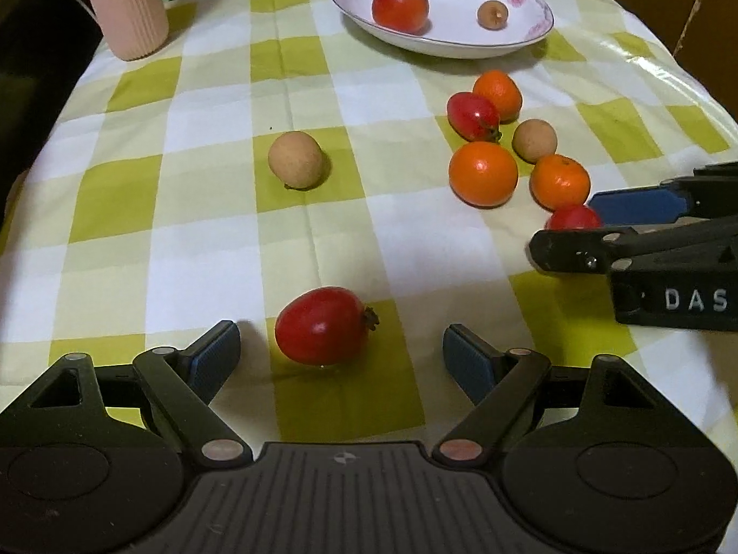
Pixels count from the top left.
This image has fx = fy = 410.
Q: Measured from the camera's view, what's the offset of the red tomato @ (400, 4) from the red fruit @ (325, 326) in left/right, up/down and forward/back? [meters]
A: right by 0.048, up by 0.201, forward by 0.114
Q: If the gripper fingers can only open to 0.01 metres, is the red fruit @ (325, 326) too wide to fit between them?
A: yes
